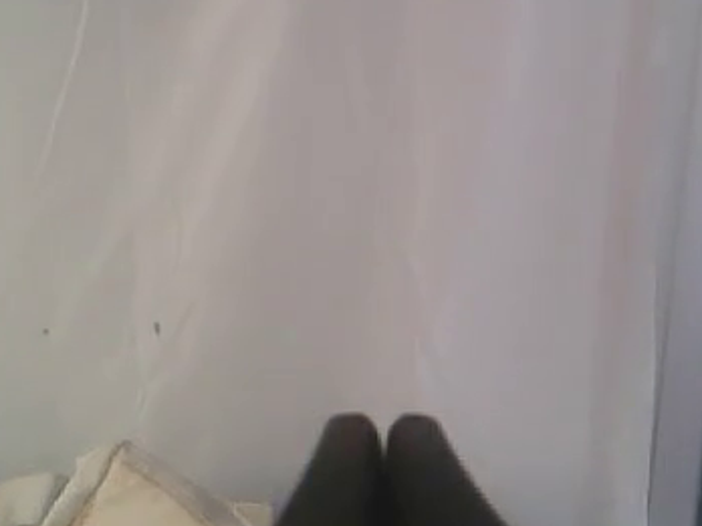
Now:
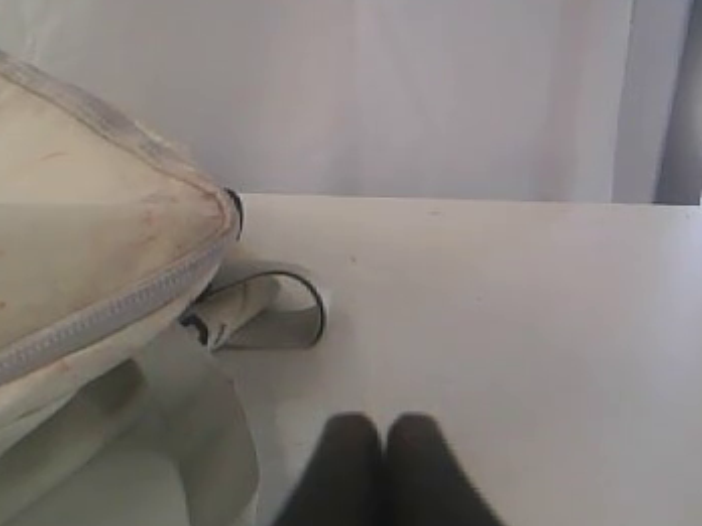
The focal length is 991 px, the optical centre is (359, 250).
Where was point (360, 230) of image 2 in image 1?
out of view
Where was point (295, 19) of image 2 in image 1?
[365, 382]
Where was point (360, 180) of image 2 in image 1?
hidden
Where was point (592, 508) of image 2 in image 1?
out of view
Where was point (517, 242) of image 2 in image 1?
out of view
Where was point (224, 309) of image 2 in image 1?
out of view
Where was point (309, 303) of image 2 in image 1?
out of view
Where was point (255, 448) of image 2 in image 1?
out of view
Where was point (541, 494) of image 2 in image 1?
out of view
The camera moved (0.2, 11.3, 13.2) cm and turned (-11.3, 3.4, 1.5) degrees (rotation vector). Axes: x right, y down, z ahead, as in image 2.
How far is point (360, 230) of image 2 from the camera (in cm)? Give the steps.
In image 1: out of view, so can't triangulate
Estimated depth ≈ 72.2 cm
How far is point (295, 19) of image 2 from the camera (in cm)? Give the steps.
In image 1: (365, 382)
Lens distortion: small
With the camera's turn undone = (365, 382) rotated by (11.3, -3.4, -1.5) degrees = (307, 186)
Disparity in y = 186 - 19 = 167 px
Pixels from centre = 186 - 250 = -64 px
Depth = (focal length * move down - pixels from centre * move ahead) / disparity = (991 * 11.3 - (-64) * 13.2) / 167 = (11198.3 - (-844.8)) / 167 = 12043.1 / 167 = 72.1 cm
